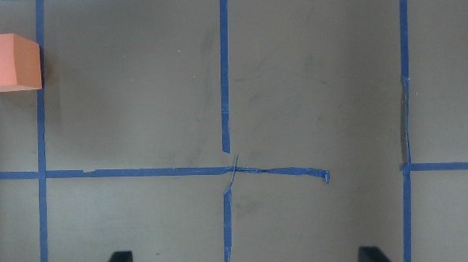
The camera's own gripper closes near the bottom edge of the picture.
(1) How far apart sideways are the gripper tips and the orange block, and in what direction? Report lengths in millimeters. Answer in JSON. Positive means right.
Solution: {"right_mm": -262}
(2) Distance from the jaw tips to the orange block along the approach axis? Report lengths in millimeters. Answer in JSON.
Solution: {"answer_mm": 275}
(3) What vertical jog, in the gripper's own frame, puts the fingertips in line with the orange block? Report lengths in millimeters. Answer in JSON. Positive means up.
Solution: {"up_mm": 104}
